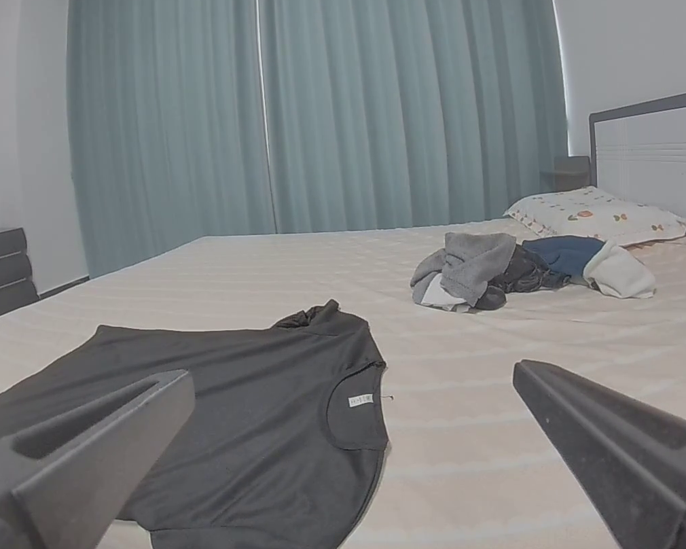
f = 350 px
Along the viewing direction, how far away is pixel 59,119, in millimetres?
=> That's 1974mm.
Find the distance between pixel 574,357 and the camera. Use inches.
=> Somewhere near 19.3in.
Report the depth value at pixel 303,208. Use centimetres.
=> 199.1cm, roughly.
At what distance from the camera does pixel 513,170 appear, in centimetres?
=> Roughly 175.4cm.
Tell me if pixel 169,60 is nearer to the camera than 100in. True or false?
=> true
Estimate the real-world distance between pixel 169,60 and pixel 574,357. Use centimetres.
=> About 245.3cm apart.
